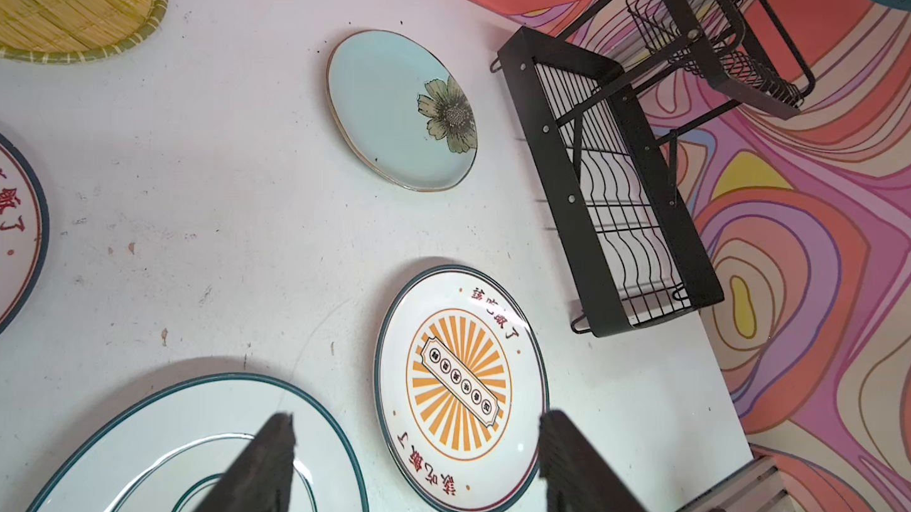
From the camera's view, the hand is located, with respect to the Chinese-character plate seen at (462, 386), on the left.
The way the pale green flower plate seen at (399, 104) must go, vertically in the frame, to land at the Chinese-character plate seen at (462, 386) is down.
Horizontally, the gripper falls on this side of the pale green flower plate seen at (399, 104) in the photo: right
